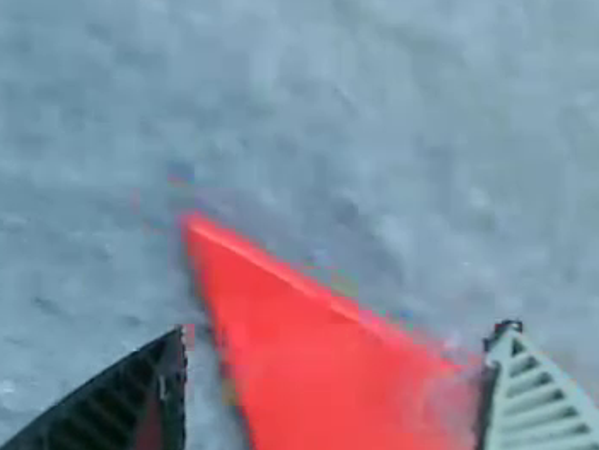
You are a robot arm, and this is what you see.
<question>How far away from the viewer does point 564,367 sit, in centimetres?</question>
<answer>14.7cm.</answer>
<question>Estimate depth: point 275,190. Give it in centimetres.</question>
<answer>14.4cm.</answer>
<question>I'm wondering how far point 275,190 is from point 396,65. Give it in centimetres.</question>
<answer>3.1cm.</answer>
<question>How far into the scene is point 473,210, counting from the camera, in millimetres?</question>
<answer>144mm.</answer>
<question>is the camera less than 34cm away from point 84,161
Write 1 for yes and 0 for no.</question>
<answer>1</answer>
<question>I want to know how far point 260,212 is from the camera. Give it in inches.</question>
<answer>5.7in.</answer>
